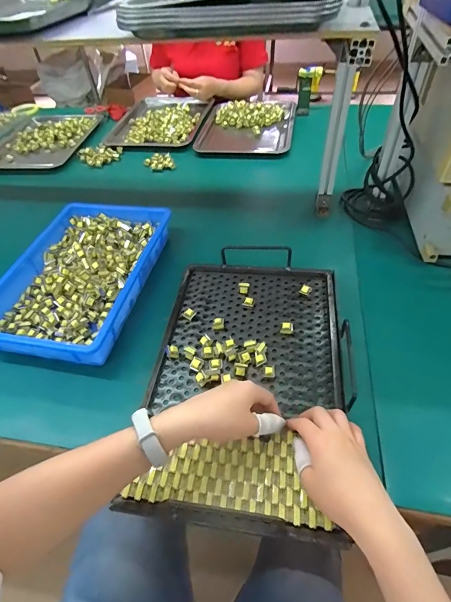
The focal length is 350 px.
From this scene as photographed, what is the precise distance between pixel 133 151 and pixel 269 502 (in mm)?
969

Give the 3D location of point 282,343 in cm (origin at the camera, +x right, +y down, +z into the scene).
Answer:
(9.0, 6.8, 55.1)

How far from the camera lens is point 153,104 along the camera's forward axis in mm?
1228

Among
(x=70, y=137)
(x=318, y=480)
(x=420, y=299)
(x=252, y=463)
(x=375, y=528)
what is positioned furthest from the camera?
(x=70, y=137)

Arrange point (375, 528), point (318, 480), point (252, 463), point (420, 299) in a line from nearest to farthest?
point (375, 528)
point (318, 480)
point (252, 463)
point (420, 299)

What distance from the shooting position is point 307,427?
39.4 centimetres

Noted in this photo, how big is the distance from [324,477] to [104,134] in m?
1.139

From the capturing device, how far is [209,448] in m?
0.434

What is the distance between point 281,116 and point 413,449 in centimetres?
102.1

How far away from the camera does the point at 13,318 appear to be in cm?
60.6

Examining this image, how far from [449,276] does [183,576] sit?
0.641m

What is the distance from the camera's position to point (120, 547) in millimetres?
466

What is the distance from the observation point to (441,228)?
0.612 m

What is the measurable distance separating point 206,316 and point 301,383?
19.6 cm

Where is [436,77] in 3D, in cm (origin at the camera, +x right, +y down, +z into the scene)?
(37.5, -39.6, 61.5)

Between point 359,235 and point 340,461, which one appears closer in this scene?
point 340,461

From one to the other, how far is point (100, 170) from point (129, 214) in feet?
0.988

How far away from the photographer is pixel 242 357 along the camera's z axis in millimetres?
522

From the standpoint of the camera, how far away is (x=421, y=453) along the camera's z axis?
1.497 ft

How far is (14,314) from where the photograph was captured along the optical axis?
0.611 meters

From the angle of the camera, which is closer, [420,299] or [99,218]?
[420,299]

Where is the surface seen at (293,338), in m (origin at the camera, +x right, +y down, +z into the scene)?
(0.109, 0.060, 0.555)
